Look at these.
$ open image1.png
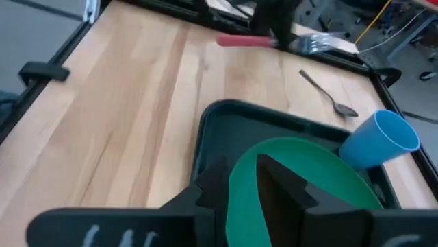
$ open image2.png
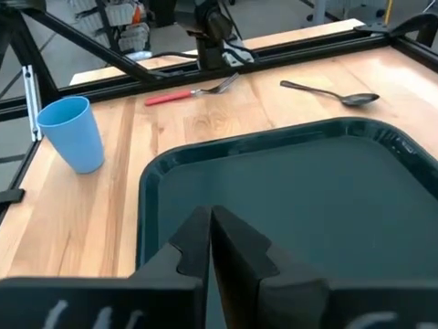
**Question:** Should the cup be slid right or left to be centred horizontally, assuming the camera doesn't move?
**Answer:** right

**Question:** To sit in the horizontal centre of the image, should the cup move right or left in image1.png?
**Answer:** left

